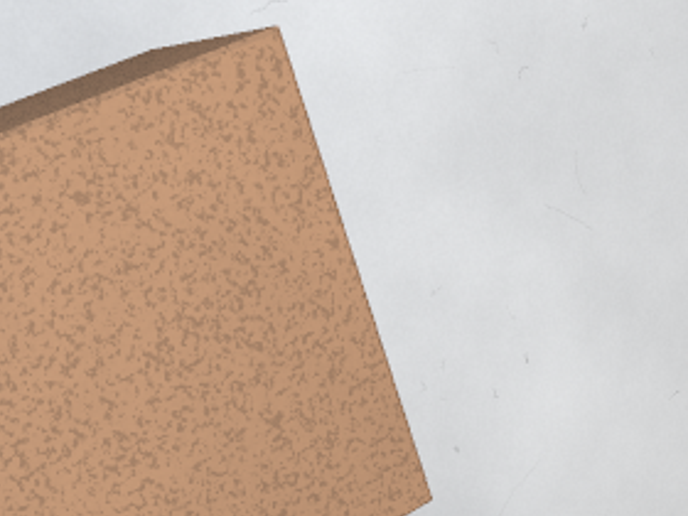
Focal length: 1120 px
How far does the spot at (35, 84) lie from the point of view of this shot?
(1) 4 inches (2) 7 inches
(2)

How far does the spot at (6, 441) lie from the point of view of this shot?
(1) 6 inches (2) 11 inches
(1)

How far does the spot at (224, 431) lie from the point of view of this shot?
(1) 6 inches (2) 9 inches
(1)

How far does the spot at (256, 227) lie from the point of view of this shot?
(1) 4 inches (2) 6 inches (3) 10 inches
(2)

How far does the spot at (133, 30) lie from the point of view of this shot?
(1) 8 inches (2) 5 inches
(1)

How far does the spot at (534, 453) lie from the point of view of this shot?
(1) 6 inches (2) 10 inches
(2)

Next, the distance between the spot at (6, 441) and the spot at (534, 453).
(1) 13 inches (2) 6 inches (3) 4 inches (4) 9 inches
(2)

